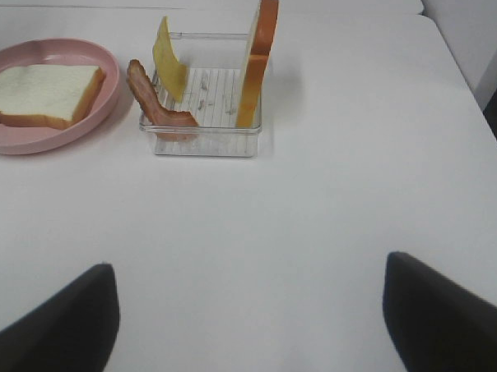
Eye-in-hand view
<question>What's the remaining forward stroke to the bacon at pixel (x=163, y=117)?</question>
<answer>355 mm</answer>
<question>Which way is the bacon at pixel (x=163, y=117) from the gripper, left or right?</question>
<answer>left</answer>
